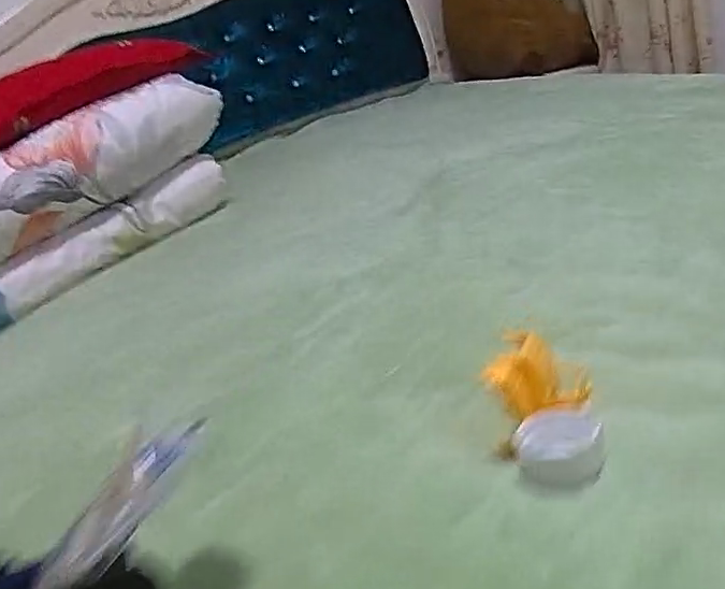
**Question:** Please report the distance between the lens and the spot at <498, 72>. I need it in meters.
**Answer:** 2.246

**Question:** Say the depth of the spot at <32, 333>. I need it in meters.
**Answer:** 0.839

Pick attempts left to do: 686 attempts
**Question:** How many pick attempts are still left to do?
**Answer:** There are 686 pick attempts left to do.

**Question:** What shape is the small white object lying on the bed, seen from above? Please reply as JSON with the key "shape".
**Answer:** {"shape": "round"}

**Question:** From this vantage point, how far off is the round white plastic cap at <562, 450>? I need it in meters.
**Answer:** 0.223

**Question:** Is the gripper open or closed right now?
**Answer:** I can't tell for sure, because the part at the lower left edge is blurry and cut off.

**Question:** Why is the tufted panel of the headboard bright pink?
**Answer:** It's dark blue, not pink.

